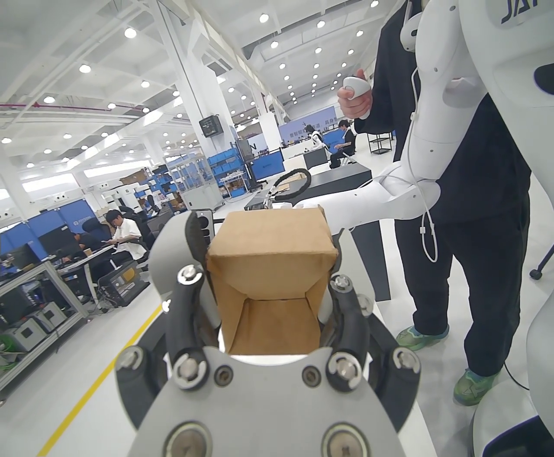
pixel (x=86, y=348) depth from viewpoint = 6.4 ft
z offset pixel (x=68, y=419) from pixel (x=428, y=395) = 1.3 ft
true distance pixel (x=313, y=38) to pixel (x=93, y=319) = 27.5 ft
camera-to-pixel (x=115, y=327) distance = 7.0 ft
